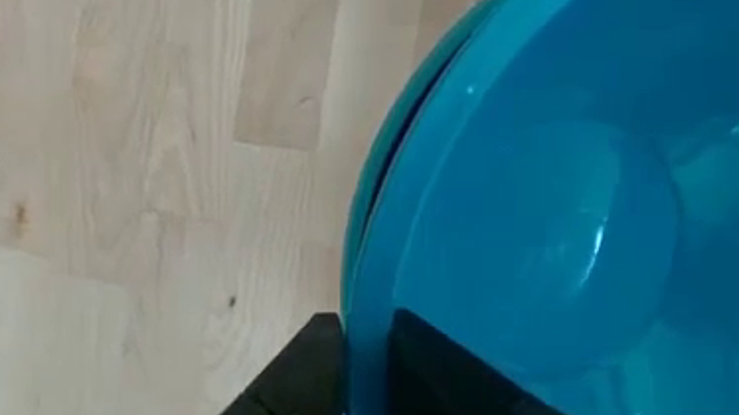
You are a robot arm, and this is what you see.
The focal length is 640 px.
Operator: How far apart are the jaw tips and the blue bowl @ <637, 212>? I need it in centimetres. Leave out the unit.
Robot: 9.1
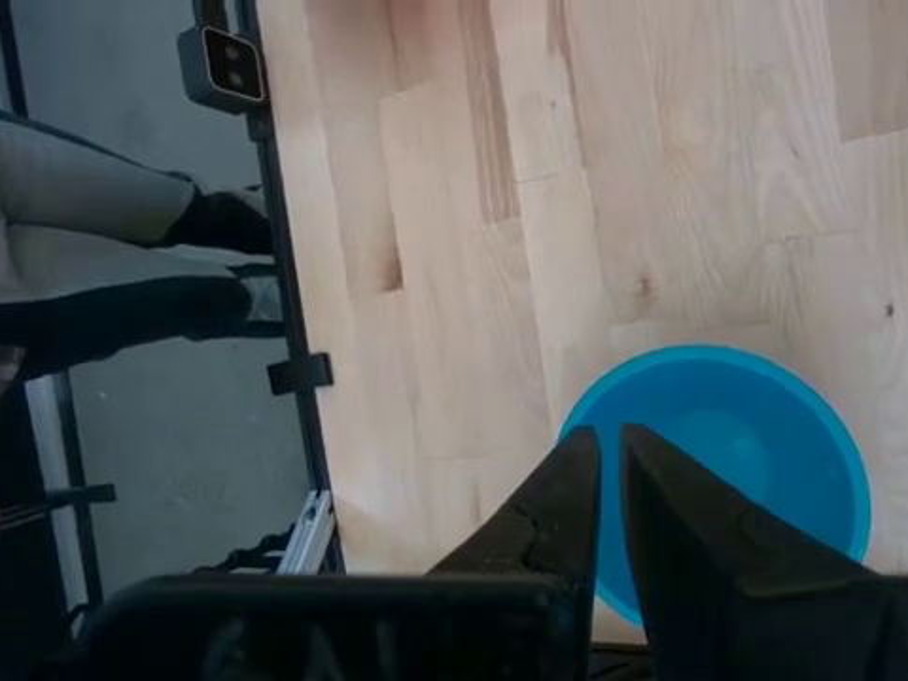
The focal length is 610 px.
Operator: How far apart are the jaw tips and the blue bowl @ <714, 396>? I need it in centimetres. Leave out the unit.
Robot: 24.1
